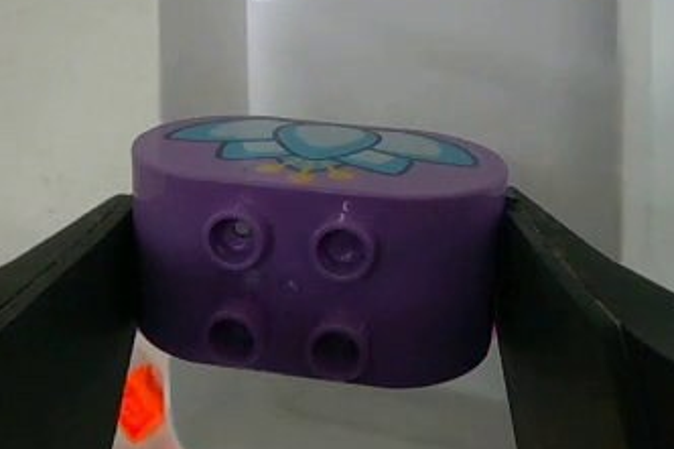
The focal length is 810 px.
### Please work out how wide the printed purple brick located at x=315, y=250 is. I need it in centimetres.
5.5 cm

